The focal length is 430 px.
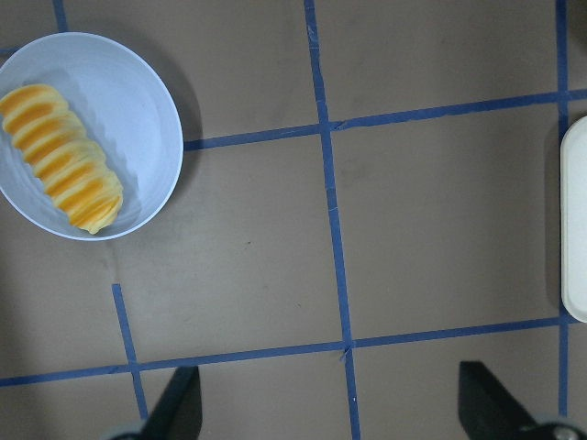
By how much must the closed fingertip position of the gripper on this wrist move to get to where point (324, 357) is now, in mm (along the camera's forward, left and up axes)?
(322, -21, -97)

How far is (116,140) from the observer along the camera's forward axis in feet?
1.44

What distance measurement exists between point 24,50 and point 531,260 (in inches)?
21.61

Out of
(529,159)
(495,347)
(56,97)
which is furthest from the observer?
(495,347)

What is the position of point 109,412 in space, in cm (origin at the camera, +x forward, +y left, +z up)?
(50.3, 22.0, -22.8)

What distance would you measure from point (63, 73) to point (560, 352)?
60.7cm

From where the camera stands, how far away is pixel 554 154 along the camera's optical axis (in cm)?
43.3

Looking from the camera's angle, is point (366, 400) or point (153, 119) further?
point (366, 400)

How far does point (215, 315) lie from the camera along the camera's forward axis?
0.47 m

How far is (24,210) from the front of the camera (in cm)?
42.8

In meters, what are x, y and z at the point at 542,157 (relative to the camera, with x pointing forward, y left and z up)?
(0.434, -0.252, 0.064)

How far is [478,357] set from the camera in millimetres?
479

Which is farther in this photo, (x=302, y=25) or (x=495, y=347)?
(x=495, y=347)

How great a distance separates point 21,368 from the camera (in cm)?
49.3

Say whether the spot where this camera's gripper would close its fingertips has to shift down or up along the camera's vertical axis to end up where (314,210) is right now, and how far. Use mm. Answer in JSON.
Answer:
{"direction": "up", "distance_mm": 68}

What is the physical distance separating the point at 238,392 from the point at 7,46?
0.44 m

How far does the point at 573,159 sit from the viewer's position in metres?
0.43

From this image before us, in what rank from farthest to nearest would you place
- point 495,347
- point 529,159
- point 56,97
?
point 495,347 → point 529,159 → point 56,97

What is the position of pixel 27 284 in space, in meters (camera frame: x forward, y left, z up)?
(0.473, 0.298, -0.072)

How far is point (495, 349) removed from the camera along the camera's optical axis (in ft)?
1.56

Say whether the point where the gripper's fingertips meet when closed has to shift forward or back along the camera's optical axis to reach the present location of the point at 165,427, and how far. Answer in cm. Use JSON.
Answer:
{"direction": "back", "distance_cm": 5.0}

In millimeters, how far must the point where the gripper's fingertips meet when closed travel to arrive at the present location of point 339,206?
299

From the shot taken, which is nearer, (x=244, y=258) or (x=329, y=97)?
(x=329, y=97)

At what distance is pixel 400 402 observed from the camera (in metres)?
0.49

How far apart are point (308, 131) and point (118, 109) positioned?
7.62 inches

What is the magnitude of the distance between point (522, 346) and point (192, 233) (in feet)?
1.27

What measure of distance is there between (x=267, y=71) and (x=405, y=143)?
6.18 inches
